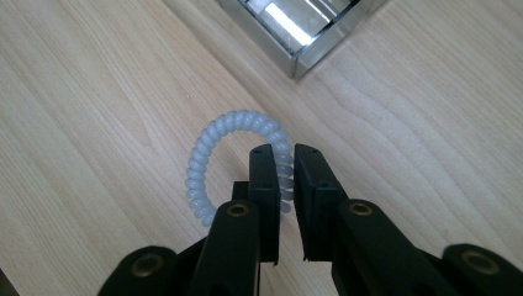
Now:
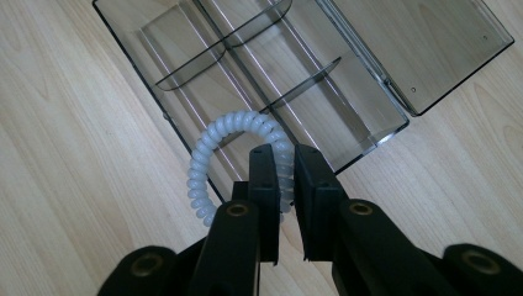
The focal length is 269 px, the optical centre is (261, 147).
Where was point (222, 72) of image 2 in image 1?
out of view
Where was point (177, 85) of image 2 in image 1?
out of view
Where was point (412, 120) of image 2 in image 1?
out of view
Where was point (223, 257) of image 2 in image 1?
on the gripper
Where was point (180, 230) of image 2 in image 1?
[205, 112]
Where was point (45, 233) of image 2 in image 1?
[43, 142]
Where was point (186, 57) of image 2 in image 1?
out of view
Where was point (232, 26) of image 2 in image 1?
out of view
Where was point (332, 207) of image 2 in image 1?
on the gripper
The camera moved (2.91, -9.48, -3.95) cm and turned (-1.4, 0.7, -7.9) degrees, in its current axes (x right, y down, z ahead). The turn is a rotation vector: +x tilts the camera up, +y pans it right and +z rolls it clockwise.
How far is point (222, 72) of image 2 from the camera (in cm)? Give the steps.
In image 1: out of view, so can't triangulate
Estimated depth ≈ 21.2 cm
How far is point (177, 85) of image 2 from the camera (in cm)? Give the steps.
In image 1: out of view, so can't triangulate
Estimated depth ≈ 20.7 cm
